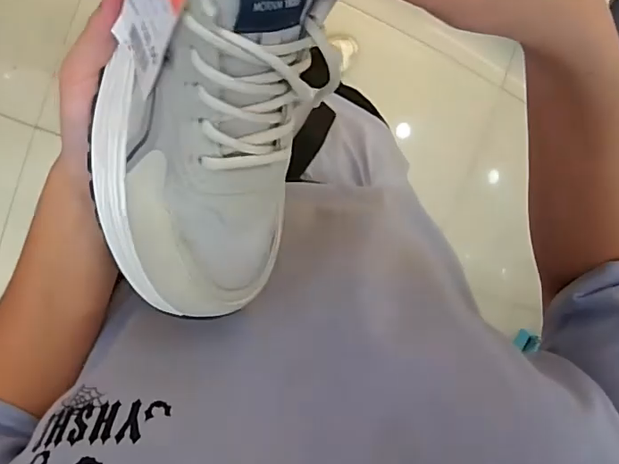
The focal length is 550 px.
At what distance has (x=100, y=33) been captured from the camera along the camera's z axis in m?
0.24

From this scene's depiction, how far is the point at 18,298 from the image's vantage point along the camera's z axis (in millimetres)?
304

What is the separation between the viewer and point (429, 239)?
0.39 meters

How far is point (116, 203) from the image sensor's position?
251 mm

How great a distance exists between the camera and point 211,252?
24.6 cm

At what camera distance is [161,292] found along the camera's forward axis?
25.4 cm

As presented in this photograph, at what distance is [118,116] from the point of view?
247mm

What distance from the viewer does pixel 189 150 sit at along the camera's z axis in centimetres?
22.5
